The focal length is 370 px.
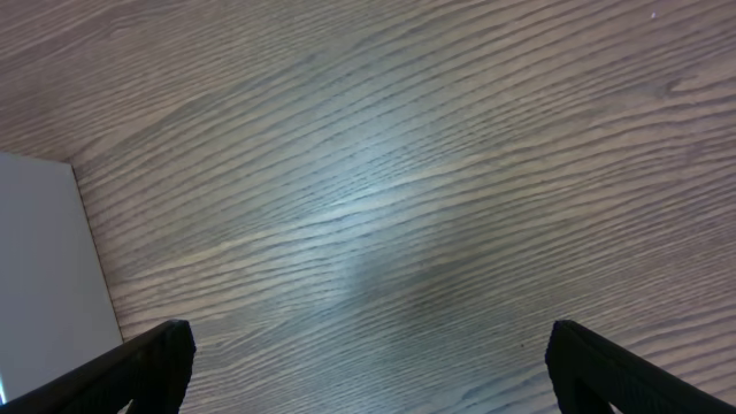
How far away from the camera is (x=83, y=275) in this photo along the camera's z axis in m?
0.283

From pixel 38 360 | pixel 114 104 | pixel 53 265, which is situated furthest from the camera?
pixel 114 104

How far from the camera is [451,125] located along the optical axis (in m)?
0.289

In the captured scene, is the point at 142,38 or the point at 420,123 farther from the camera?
the point at 142,38

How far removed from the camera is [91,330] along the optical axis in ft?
0.894

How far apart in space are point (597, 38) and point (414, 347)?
276 mm

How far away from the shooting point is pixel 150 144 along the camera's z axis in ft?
1.002

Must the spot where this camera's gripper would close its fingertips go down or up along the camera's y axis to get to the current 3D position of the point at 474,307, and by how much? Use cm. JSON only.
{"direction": "down", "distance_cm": 4.2}

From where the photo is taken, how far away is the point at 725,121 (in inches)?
10.85

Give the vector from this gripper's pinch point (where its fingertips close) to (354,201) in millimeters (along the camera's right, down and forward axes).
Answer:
(-8, -38, 196)

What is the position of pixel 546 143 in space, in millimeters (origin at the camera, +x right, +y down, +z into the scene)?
(139, -47, 283)

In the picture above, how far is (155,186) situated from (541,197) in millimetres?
305

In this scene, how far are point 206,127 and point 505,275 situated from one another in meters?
0.263

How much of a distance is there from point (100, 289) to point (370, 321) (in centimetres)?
21.6

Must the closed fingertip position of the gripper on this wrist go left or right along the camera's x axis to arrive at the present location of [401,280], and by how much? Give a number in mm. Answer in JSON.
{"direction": "right", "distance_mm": 29}

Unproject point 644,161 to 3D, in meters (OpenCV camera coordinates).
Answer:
(0.211, -0.033, 0.278)

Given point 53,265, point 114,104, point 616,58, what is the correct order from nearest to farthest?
point 53,265
point 616,58
point 114,104

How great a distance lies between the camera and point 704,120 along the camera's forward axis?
0.908 ft

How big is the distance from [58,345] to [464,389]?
282 millimetres

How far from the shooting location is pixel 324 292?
289mm

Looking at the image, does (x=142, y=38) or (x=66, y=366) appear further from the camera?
(x=142, y=38)

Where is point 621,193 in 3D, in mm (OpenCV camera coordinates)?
(193, -9, 278)

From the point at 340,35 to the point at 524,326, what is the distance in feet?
0.876

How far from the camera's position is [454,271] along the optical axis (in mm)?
283

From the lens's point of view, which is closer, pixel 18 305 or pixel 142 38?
pixel 18 305

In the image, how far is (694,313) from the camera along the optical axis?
27.0cm

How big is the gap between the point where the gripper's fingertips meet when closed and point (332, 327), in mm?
203
